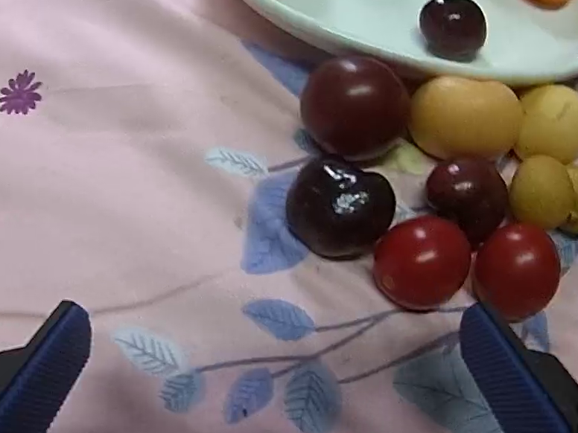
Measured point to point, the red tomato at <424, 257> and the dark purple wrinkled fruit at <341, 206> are 31 millimeters apart.
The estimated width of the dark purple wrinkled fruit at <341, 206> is 35 millimeters.
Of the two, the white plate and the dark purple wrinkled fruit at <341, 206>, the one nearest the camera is the dark purple wrinkled fruit.
